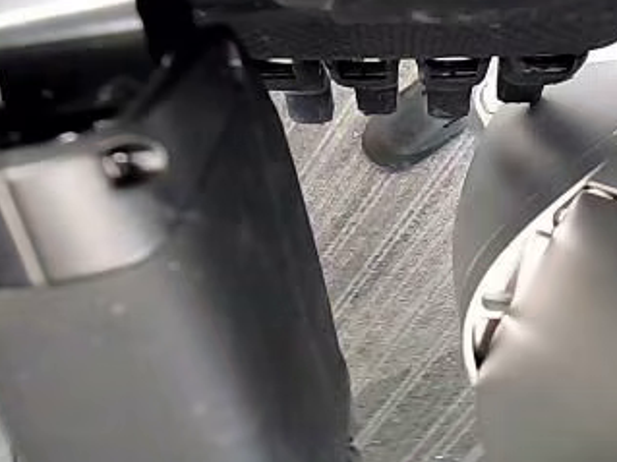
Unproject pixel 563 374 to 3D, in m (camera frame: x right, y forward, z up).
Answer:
(0.040, 0.086, -0.022)

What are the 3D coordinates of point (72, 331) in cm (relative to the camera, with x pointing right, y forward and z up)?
(-1.8, 4.8, -0.8)

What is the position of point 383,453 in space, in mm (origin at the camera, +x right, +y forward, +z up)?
(89, 687, -263)

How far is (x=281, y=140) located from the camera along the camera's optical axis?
77 millimetres

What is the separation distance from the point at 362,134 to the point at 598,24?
551 mm

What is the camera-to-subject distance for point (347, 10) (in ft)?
0.182

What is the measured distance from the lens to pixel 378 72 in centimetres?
10.7

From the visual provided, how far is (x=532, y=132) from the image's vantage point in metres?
0.130

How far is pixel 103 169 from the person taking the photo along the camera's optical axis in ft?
0.144

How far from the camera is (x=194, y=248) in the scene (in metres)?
0.049

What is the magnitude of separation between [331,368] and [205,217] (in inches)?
1.35

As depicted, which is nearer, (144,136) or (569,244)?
(144,136)

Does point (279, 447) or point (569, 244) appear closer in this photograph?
point (279, 447)

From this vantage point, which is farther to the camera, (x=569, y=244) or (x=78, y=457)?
(x=569, y=244)

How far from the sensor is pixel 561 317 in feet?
0.298

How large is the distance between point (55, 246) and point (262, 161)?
0.024 metres

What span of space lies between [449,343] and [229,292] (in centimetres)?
61.7

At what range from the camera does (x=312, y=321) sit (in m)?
0.070

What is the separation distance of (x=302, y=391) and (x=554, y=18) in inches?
1.85

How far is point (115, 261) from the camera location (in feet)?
0.152
